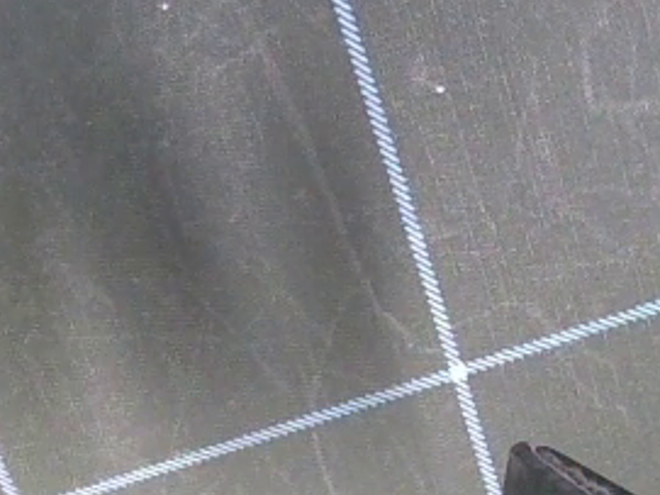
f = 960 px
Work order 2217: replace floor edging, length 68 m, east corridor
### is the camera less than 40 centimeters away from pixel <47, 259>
Yep

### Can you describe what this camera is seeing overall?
The view is filled by a dark grey, scuffed surface with pale lines crossing it. There are faint streaks and a couple of tiny bright specks on it, and a dark piece, probably part of the gripper, pokes in at the bottom right. Nothing else seems to be lying on the surface.

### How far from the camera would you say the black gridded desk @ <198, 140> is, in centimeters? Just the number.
20

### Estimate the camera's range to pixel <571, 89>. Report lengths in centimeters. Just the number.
20

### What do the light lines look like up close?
They look like they're made of small slanted white and blue stripes, a bit like twisted rope.

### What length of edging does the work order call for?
68 m

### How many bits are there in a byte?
Eight bits

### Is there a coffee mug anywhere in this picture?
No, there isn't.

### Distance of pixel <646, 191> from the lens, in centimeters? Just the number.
20

